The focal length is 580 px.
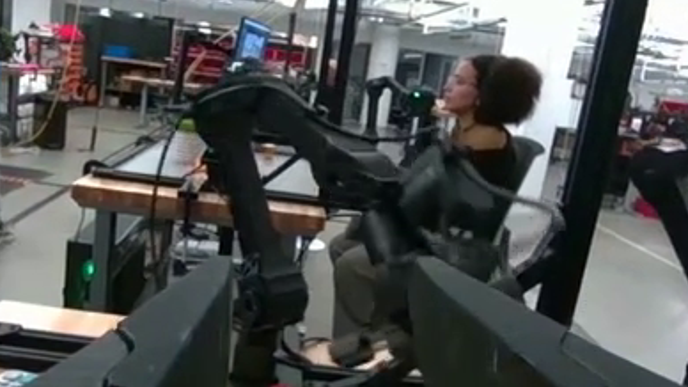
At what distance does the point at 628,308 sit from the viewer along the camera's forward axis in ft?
12.558

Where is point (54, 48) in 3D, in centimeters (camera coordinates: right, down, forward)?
(-269.3, -134.5, 503.0)

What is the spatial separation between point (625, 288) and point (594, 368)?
455.2cm

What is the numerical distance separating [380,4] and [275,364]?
4.670 meters

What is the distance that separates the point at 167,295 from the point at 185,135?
2411 millimetres

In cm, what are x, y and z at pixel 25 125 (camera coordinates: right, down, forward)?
(-307.9, -66.1, 521.9)

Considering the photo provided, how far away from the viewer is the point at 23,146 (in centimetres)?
539.1

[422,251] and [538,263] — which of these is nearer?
[422,251]

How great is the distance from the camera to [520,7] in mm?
4758

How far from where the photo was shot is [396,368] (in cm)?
76.4

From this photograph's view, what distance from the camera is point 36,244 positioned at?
3.364m

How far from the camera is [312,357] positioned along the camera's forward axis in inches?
31.13

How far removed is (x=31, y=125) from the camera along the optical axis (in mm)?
5225

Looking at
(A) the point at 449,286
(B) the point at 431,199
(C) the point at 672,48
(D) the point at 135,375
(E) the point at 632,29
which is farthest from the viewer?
(C) the point at 672,48

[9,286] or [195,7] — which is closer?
[9,286]

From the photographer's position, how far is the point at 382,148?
0.698 m

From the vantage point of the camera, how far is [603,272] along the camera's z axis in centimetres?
446.3

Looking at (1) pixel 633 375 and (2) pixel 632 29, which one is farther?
(2) pixel 632 29

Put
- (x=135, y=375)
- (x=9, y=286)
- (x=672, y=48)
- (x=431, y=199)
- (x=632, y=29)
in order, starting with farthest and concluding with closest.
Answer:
(x=672, y=48), (x=9, y=286), (x=632, y=29), (x=431, y=199), (x=135, y=375)

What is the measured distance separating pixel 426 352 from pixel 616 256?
5351 mm

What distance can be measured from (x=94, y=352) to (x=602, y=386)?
57 mm

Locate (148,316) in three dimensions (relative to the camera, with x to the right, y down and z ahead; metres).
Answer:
(-0.027, 0.017, 0.076)

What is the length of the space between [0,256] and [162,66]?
2.645m
